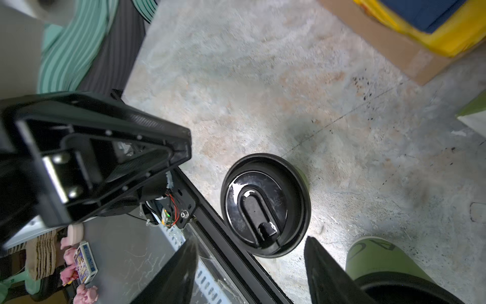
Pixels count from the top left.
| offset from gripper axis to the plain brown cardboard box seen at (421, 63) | 170mm right, 83mm up |
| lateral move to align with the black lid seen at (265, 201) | 15mm right |
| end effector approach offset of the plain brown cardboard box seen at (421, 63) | 123mm |
